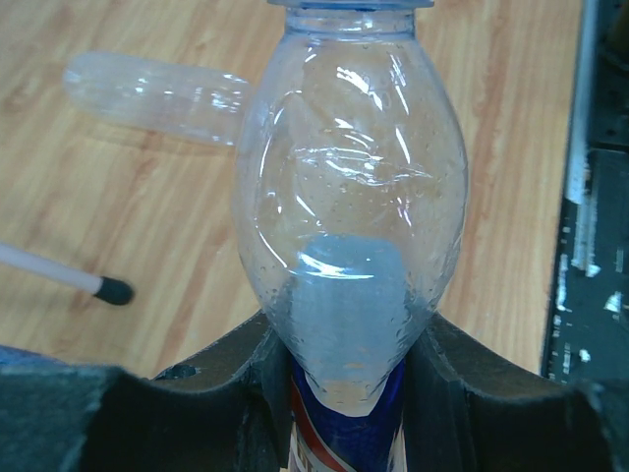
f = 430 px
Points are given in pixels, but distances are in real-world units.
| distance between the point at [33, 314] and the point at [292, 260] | 37.8 centimeters |
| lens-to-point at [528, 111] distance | 34.9 centimeters |
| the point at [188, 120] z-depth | 37.0 centimeters |
